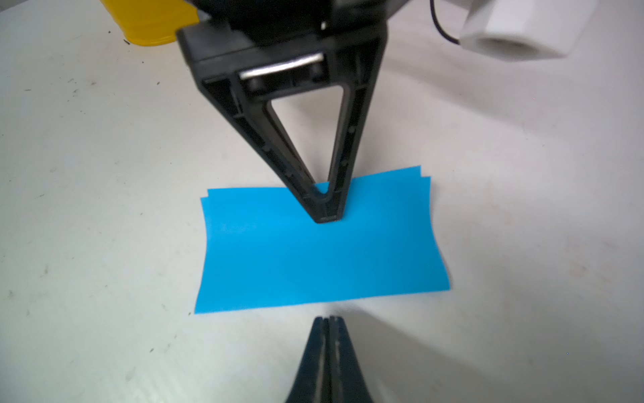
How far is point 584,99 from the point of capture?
162mm

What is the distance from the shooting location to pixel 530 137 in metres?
0.148

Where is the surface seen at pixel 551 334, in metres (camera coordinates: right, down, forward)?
(0.097, 0.054, 0.096)

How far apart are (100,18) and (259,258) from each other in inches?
14.61

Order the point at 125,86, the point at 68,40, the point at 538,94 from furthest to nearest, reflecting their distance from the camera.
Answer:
the point at 68,40
the point at 125,86
the point at 538,94

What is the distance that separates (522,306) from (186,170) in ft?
0.653

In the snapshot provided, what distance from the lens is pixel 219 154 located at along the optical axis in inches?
6.14

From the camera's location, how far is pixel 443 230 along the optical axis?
0.121 meters

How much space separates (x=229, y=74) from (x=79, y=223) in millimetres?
143

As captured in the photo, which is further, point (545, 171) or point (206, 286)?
point (545, 171)

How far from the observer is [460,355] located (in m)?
0.095

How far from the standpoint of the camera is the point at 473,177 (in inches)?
5.33

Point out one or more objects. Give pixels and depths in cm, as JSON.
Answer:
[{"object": "folded blue paper", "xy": [313, 258], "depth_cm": 11.8}]

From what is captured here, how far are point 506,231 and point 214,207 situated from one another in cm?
16.0

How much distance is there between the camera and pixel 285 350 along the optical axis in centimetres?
9.9

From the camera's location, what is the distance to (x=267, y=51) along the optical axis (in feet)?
0.232

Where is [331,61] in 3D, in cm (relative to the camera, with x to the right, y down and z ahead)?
(0.3, -4.2, 7.4)

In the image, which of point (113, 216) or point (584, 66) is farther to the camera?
point (584, 66)
